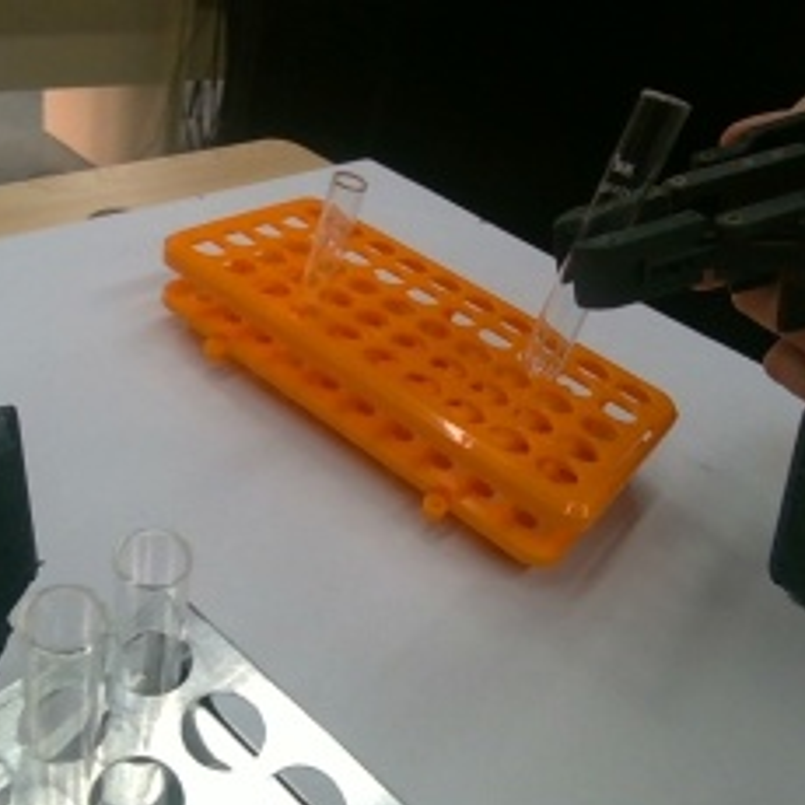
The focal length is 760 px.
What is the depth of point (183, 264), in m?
0.38
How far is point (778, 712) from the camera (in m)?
0.29
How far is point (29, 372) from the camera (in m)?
0.36
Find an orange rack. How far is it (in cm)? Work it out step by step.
Location: (418, 369)
Opposite edges: (168, 238), (618, 495)
Size in the image = sqrt((618 - 168)^2 + (495 - 238)^2) = 518 px
Actual size: about 24.3 cm
Distance = focal length * actual size / size in the image = 760 * 24.3 / 518 = 35.7 cm
